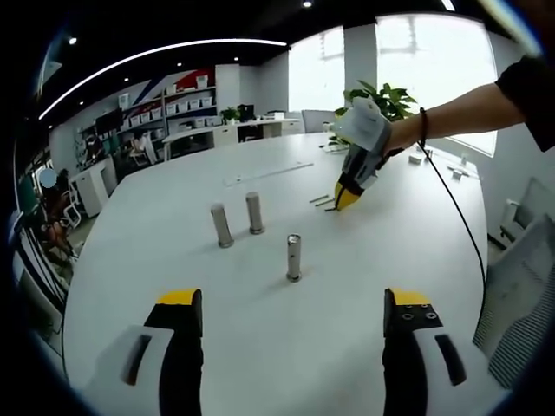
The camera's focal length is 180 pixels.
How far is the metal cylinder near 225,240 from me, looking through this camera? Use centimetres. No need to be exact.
26 centimetres.

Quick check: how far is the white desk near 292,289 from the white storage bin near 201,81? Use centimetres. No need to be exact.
568 centimetres.

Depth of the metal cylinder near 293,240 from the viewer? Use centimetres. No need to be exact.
18 centimetres.

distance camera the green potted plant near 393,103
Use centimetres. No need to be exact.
63 centimetres.

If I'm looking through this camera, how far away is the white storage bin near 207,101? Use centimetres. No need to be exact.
410 centimetres.

